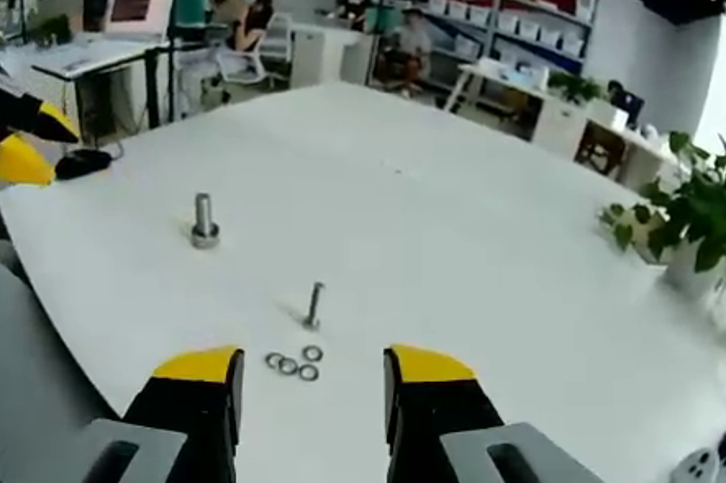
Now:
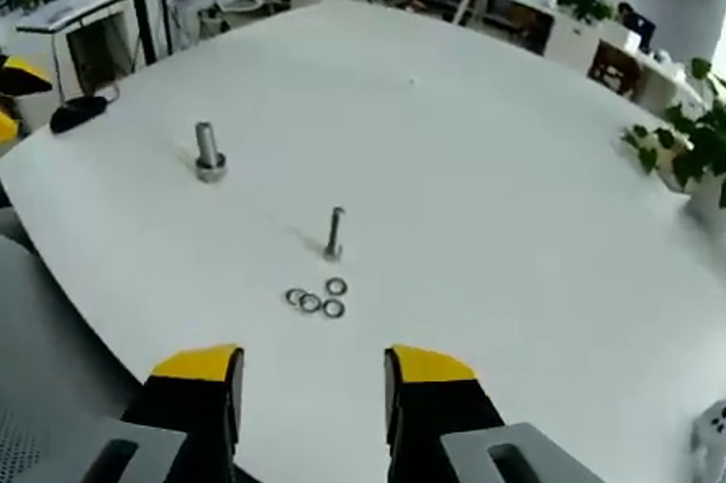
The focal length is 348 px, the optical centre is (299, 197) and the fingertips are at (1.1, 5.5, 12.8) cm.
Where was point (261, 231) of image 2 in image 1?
[247, 299]
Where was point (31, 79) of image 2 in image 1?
[61, 129]
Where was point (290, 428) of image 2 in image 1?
[265, 474]
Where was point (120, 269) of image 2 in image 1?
[112, 316]
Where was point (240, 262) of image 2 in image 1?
[225, 325]
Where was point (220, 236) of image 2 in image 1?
[209, 299]
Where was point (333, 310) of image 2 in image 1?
[309, 374]
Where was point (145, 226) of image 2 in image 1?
[139, 282]
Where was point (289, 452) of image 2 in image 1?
out of view
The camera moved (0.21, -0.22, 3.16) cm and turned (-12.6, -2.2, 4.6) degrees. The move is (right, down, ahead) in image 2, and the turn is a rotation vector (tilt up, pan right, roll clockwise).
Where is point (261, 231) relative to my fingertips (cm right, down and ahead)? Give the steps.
In image 1: (247, 299)
Lens distortion: small
With the camera's turn undone = (247, 299) rotated by (12.6, 2.2, -4.6) degrees = (267, 223)
Shift in y = 223 − 231 = -8 px, too small to triangulate
Depth ≈ 32.6 cm
Right of the camera = (x − centre x) × depth ÷ focal length = (261 − 299) × 32.6 ÷ 348 = -3.6 cm
Down from the camera = (y − centre y) × depth ÷ focal length = (231 − 197) × 32.6 ÷ 348 = 3.2 cm
From the fingertips = (right, down, depth) − fingertips = (-3.6, 3.2, 32.6) − (1.1, 5.5, 12.8) = (-4.7, -2.3, 19.8) cm
If I closed now, would that point be between the fingertips? no
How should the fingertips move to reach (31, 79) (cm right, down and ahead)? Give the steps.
In image 1: (61, 129)
Lens distortion: too large to triangulate
Depth ≈ 19.3 cm
Right of the camera ≈ -20.2 cm
Down from the camera ≈ -8.9 cm
From the fingertips = (right, down, depth) − fingertips = (-20.2, -8.9, 19.3) − (1.1, 5.5, 12.8) = (-21.3, -14.4, 6.5) cm
If I closed now, would that point be between the fingertips? no
